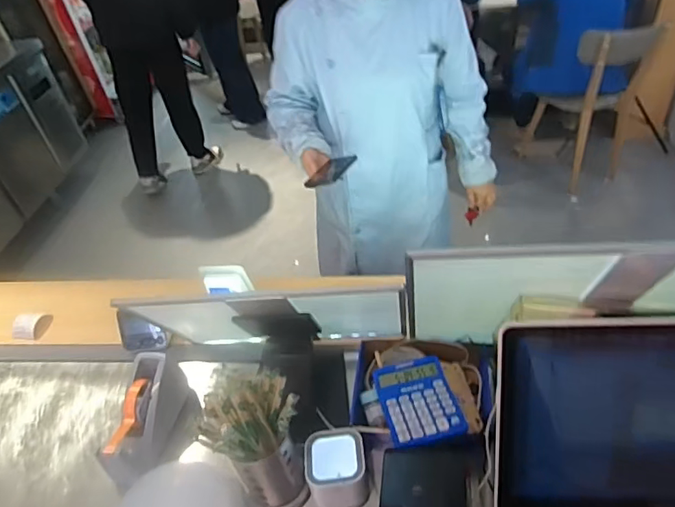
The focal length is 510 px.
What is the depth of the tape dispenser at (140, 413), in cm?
90.4
